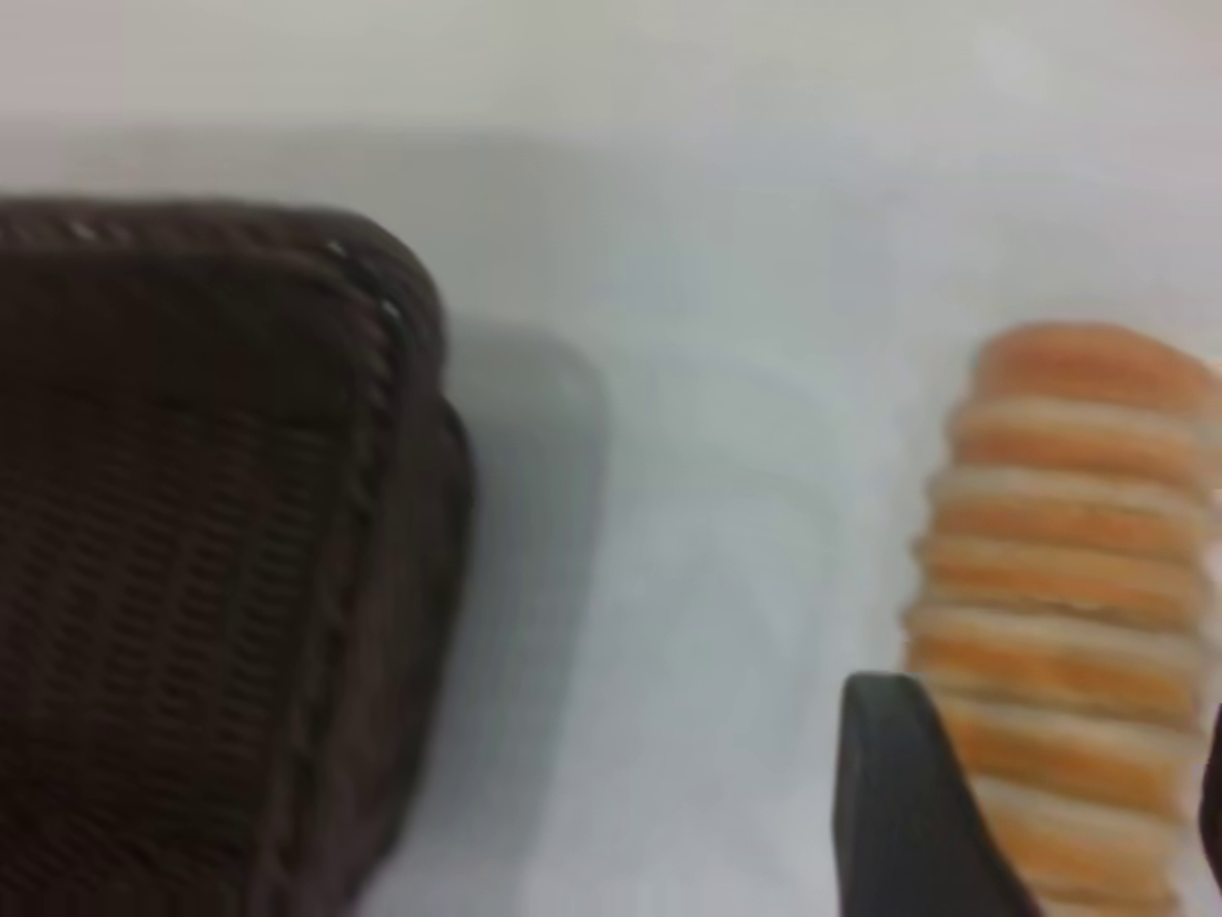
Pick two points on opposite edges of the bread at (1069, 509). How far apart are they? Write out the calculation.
Real size ≈ 1.5 cm
Edges: (1065, 545), (1074, 475)
Size in the image = √((1074 - 1065)² + (545 - 475)²) = 71 px
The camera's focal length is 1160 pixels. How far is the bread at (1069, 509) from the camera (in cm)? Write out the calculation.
Distance from the camera = focal length · real size / size in the image = 1160 · 1.5 / 71 = 24.5 cm
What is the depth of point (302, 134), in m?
0.378
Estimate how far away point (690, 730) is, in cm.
29.8
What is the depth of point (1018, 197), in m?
0.300
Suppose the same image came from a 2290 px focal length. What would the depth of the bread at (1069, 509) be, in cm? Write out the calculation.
Distance from the camera = focal length · real size / size in the image = 2290 · 1.5 / 71 = 48.4 cm
